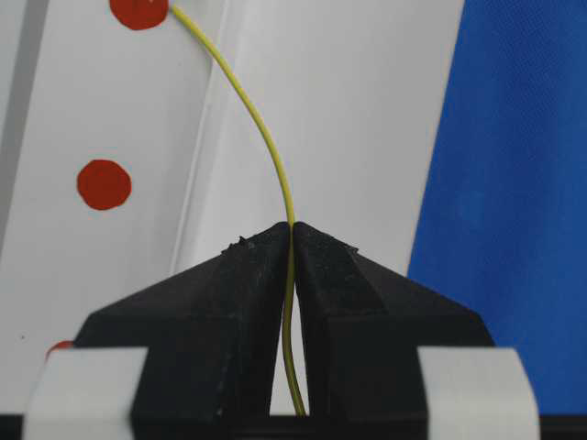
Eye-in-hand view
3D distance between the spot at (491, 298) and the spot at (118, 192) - 14.8 cm
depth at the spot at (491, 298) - 23.1 cm
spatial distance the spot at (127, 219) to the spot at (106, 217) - 0.6 cm
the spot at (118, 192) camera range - 18.0 cm
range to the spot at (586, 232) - 23.2 cm
